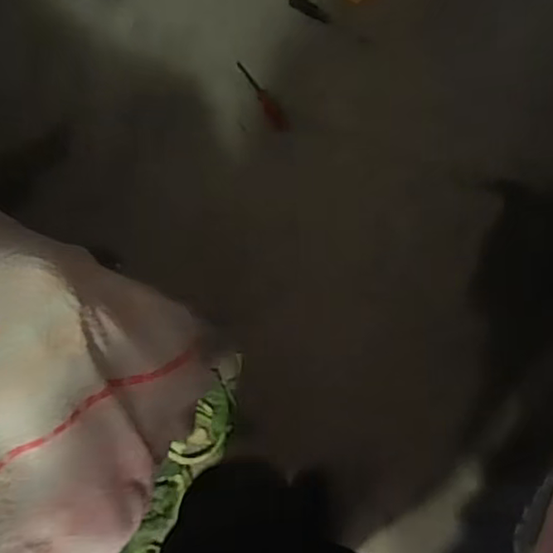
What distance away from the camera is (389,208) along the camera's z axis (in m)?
1.388

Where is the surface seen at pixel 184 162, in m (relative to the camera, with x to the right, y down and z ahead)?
(-0.208, -0.261, 1.394)

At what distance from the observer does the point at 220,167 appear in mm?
1392

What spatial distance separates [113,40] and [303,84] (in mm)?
424

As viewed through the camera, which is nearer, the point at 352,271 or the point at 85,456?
the point at 85,456

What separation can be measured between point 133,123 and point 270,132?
1.009 feet

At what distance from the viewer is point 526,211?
1335 millimetres

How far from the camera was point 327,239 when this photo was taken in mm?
1402

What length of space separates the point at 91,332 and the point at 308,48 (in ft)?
3.162

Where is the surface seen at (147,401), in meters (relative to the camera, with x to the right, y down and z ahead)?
(-0.164, 0.160, 0.779)

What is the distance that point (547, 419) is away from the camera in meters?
1.295

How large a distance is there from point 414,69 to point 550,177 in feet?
1.284

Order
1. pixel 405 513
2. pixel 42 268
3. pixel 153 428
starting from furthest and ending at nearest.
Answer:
pixel 405 513 → pixel 153 428 → pixel 42 268

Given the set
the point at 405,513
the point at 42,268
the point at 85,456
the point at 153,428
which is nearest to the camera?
the point at 42,268

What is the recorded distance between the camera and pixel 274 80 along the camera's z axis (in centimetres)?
138.9

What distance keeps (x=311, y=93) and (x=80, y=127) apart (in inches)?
20.45

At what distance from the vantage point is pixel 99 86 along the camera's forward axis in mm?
1359

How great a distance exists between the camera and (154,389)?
77.9 cm

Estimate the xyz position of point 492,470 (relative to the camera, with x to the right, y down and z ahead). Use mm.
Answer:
(481, 433, 1304)

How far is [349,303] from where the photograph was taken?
4.574ft

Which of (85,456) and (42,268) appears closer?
(42,268)

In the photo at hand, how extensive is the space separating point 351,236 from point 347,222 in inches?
1.35

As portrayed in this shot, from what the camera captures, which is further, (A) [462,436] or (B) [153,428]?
(A) [462,436]
